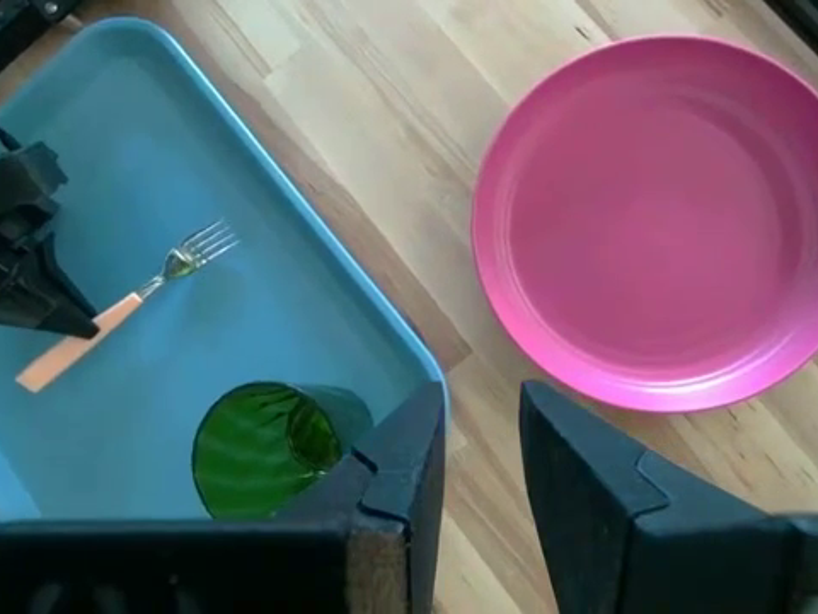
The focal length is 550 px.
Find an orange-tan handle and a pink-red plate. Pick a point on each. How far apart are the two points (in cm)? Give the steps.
Orange-tan handle: at (67, 352), depth ≈ 42.9 cm
Pink-red plate: at (672, 222), depth ≈ 38.8 cm
Difference in the image plane ≈ 46.5 cm
Depth difference = 42.9 − 38.8 = 4.1 cm
Distance = √(difference in the image plane² + depth difference²) = √(46.5² + 4.1²) = 46.7 cm
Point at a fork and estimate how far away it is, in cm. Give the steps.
Location: (210, 241)
Edge pixels: (21, 383), (229, 228)
Span in pixels = √((229 − 21)² + (383 − 228)²) = 259 px
Real span ≈ 20.5 cm
Depth = focal length × real span ÷ span in pixels = 550 × 20.5 ÷ 259 = 43.5 cm
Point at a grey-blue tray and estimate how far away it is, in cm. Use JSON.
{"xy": [74, 451], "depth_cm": 44.9}
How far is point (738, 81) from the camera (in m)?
0.370
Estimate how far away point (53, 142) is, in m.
0.470
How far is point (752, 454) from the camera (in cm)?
37.7
